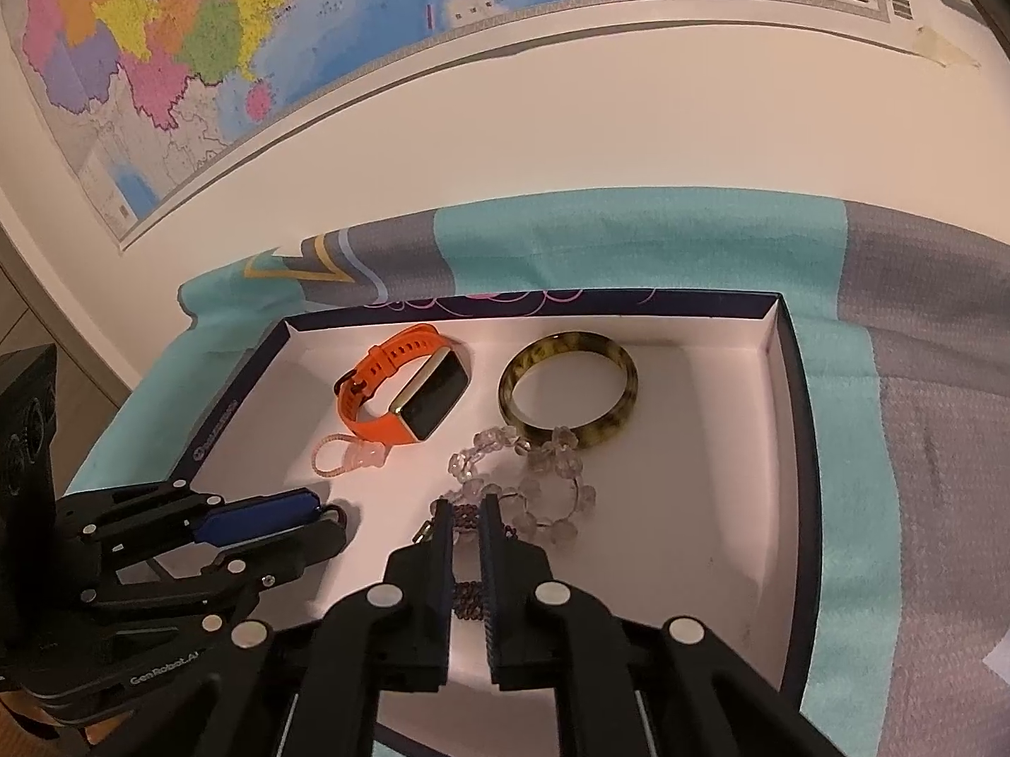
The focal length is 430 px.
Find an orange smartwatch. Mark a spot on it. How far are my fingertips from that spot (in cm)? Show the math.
Where the fingertips would meet: pixel (464, 524), depth ≈ 12.9 cm
Orange smartwatch: pixel (415, 412), depth ≈ 19.0 cm
Forward = object depth - fingertip depth = 19.0 - 12.9 = 6.1 cm
Right of the fingertips ≈ -2.1 cm
Down from the fingertips ≈ -3.3 cm
Total distance = sqrt(forward^2 + right^2 + down^2) = sqrt(6.1^2 + (-2.1)^2 + (-3.3)^2) = 7.2 cm
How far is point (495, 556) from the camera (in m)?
0.092
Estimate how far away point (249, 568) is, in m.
0.136
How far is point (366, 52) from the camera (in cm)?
19.7
